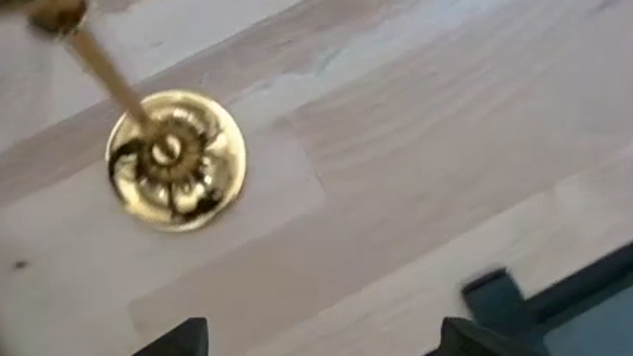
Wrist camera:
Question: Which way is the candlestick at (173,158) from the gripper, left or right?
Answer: left

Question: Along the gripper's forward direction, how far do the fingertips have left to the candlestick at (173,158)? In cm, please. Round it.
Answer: about 14cm

